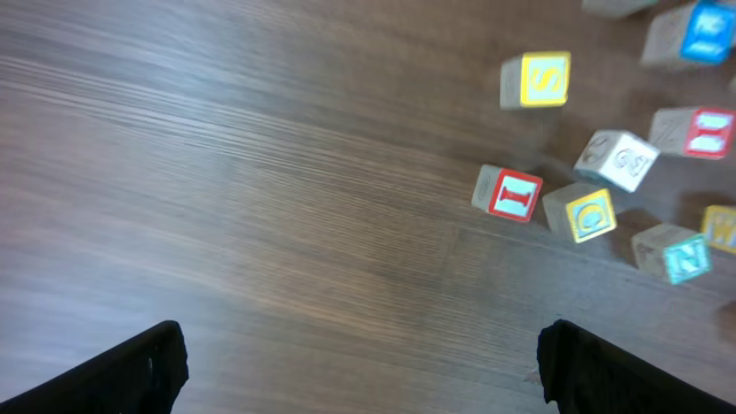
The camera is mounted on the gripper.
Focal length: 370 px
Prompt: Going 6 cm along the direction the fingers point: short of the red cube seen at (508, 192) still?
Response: yes

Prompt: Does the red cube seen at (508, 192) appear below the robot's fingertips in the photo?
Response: no

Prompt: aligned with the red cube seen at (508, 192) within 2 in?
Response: no

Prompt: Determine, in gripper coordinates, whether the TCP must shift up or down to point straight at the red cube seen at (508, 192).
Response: down

